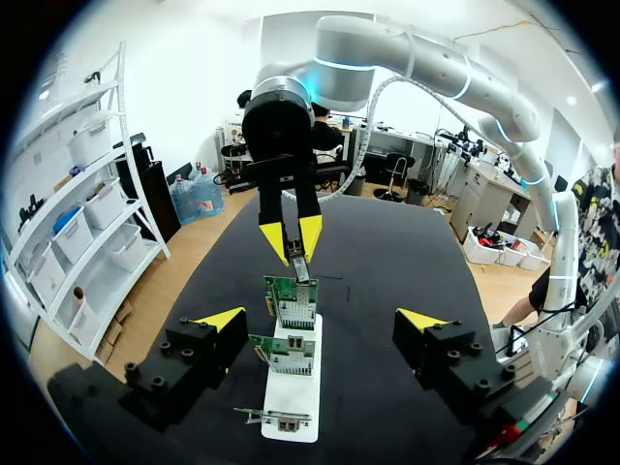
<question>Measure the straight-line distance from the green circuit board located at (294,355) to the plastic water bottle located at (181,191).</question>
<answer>195 cm.</answer>
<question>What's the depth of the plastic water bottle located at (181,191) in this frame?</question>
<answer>156 cm.</answer>
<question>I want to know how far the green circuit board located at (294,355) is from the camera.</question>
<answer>19 cm.</answer>
